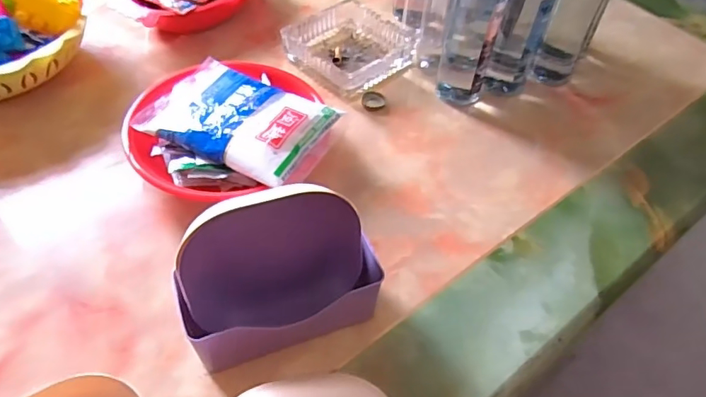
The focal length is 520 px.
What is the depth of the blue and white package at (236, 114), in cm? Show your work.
Opposite edges: (154, 101), (312, 169)
Physical size ≈ 16.3 cm
Size in the image = sqrt((312 - 154)^2 + (169 - 101)^2) = 172 px
Depth = focal length * physical size / size in the image = 520 * 16.3 / 172 = 49.3 cm
